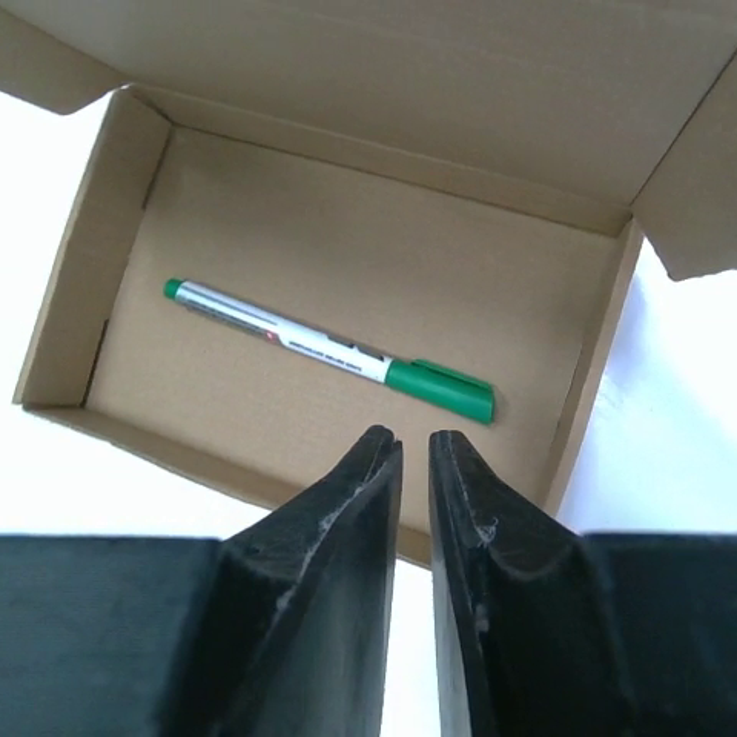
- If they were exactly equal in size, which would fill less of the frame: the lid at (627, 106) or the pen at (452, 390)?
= the pen
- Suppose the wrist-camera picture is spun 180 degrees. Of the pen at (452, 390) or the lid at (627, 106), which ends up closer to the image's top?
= the pen
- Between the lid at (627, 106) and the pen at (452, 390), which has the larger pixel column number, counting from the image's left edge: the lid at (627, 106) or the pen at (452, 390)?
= the lid
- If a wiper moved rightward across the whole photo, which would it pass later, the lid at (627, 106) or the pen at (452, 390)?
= the lid
